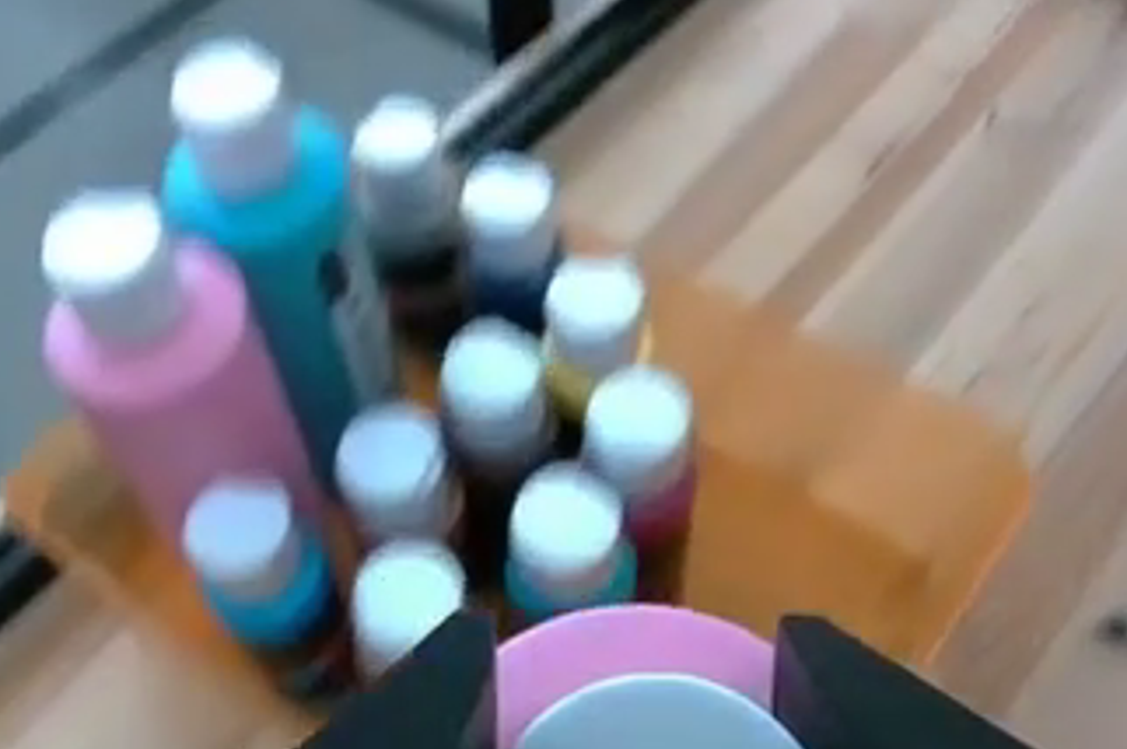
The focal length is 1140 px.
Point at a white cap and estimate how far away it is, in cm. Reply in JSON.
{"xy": [110, 253], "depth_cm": 24.7}
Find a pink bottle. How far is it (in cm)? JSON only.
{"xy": [155, 355], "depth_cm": 26.3}
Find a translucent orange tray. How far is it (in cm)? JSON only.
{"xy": [862, 495], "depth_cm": 38.3}
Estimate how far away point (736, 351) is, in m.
0.373
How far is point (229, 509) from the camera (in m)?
0.285
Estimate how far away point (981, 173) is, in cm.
46.4
